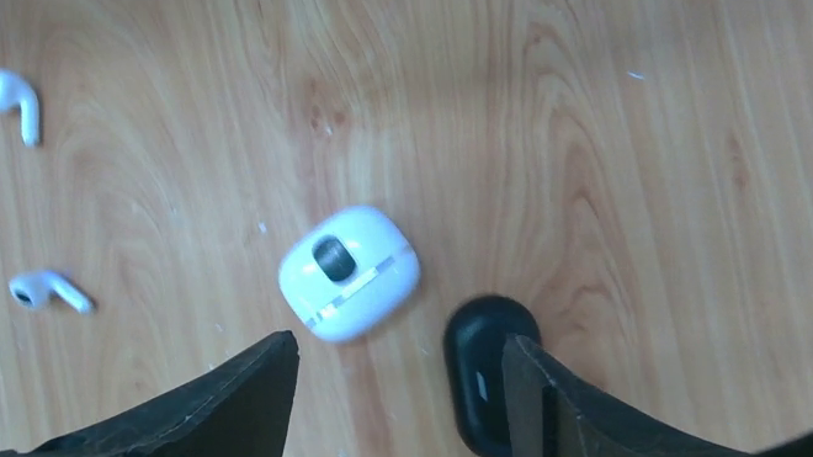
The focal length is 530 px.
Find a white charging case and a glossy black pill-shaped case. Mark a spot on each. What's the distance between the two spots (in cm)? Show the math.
White charging case: at (350, 269), depth ~ 20.5 cm
Glossy black pill-shaped case: at (492, 318), depth ~ 20.4 cm
Gap in the image plane ~ 5.8 cm
Depth gap = 20.5 - 20.4 = 0.1 cm
Total distance = sqrt(gap in the image plane**2 + depth gap**2) = sqrt(5.8**2 + 0.1**2) = 5.8 cm
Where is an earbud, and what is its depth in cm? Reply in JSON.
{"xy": [9, 90], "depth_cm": 22.7}
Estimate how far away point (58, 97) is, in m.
0.236
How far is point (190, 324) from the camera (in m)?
0.231
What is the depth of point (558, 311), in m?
0.225
